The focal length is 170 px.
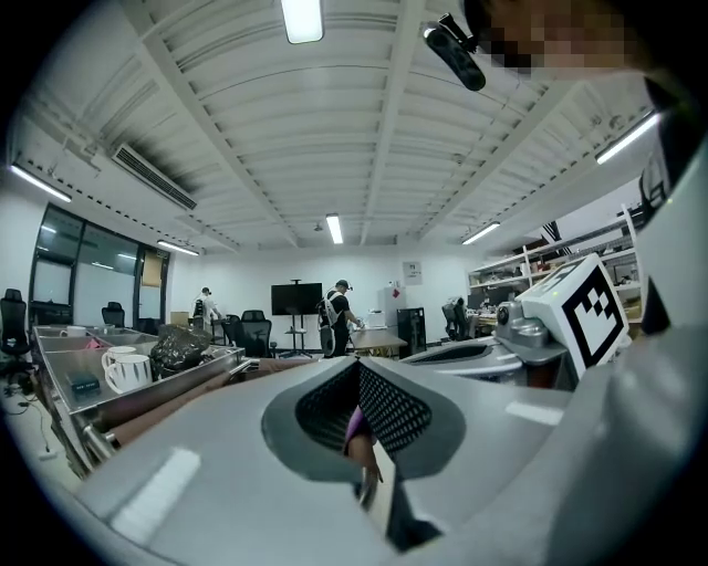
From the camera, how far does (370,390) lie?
0.087 metres

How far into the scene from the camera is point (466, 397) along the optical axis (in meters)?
0.055

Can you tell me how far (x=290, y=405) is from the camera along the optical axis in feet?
0.185

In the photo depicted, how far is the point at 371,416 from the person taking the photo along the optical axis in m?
0.081

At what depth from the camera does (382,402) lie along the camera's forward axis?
0.076 m

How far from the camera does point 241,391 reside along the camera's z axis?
0.199 feet
